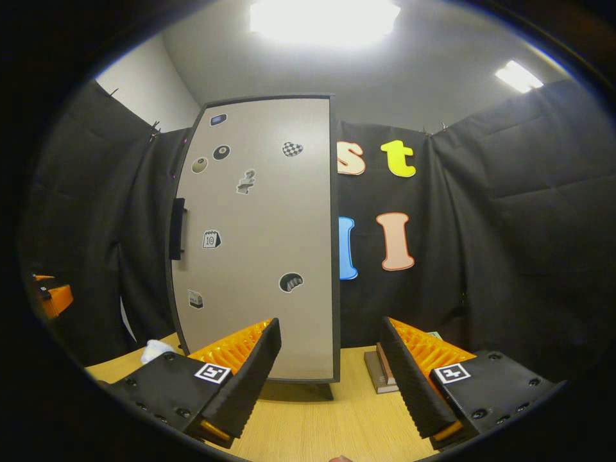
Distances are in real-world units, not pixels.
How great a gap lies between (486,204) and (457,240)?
0.784ft

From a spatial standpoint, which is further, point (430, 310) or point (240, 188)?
point (430, 310)

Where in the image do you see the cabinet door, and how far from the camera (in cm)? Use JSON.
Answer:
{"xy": [256, 244], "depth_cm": 39.1}

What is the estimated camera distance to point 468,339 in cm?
54.3

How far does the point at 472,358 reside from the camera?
0.057m

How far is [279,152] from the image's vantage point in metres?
0.418

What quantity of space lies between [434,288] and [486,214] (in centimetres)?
44.8

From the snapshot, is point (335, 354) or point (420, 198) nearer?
point (335, 354)

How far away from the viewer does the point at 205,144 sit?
1.407 ft

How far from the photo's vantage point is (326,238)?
0.386m

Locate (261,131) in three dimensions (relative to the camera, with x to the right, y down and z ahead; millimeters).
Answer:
(-117, -269, 430)

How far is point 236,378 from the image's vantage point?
0.219 feet

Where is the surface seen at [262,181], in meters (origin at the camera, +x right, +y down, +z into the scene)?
(-0.096, -0.117, 0.409)

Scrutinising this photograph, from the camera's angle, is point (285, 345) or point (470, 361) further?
point (285, 345)

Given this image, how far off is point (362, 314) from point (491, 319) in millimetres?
600

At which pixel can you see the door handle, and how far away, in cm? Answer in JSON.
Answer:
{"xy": [177, 228], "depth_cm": 36.5}

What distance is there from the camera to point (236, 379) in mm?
66

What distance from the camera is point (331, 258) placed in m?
0.382

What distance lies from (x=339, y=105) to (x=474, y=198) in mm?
1681
